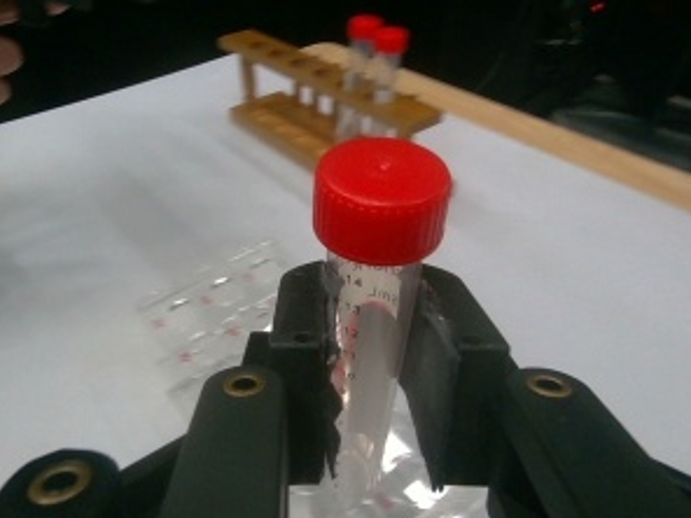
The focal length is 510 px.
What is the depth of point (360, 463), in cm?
10.2
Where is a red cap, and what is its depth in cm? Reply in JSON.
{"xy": [381, 178], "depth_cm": 6.4}
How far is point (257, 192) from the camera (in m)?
0.432
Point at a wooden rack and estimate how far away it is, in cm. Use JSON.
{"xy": [290, 117], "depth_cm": 50.2}
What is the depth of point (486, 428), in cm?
7.8
